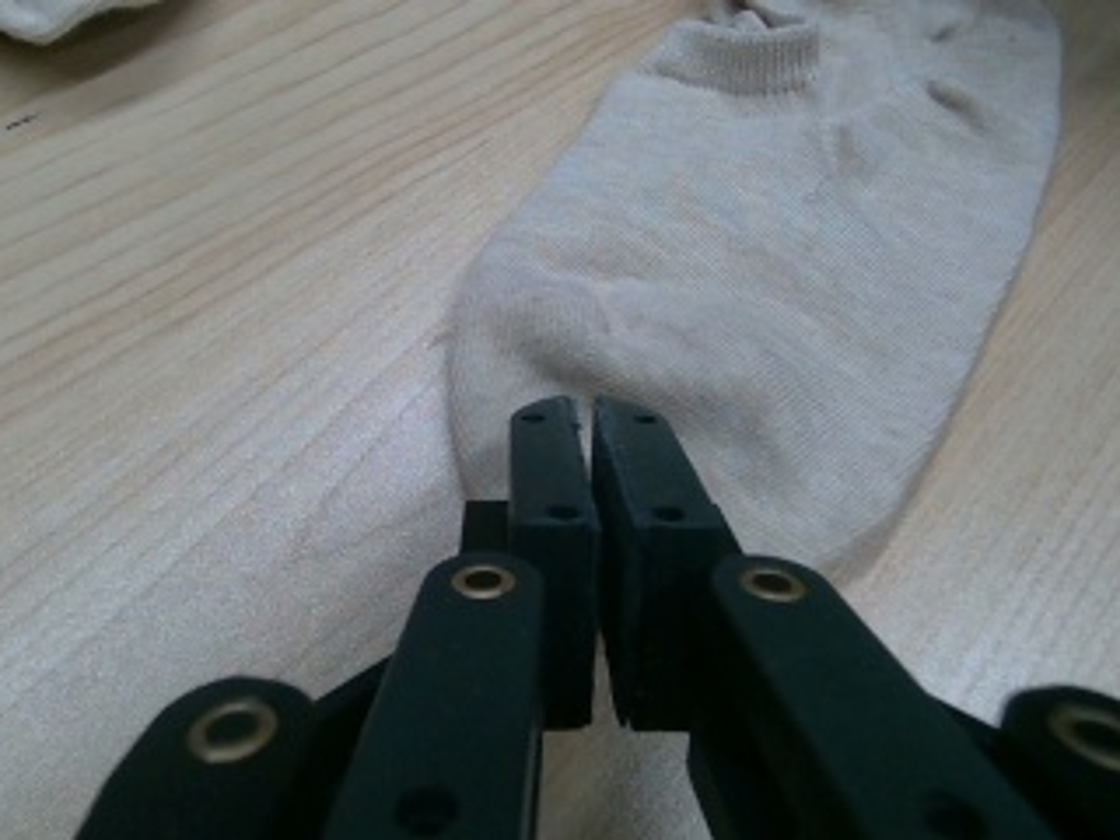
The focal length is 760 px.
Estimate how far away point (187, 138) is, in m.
0.146
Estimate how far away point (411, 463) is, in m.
0.115
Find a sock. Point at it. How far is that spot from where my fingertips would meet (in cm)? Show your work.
Where the fingertips would meet: at (576, 464), depth ≈ 11.2 cm
Sock: at (747, 271), depth ≈ 13.0 cm
Ahead = object depth − fingertip depth = 13.0 − 11.2 = 1.8 cm
Right of the fingertips ≈ 3.1 cm
Down from the fingertips ≈ -3.2 cm
Total distance = √(ahead² + right² + down²) = √(1.8² + 3.1² + (-3.2)²) = 4.8 cm
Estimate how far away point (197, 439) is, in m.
0.115
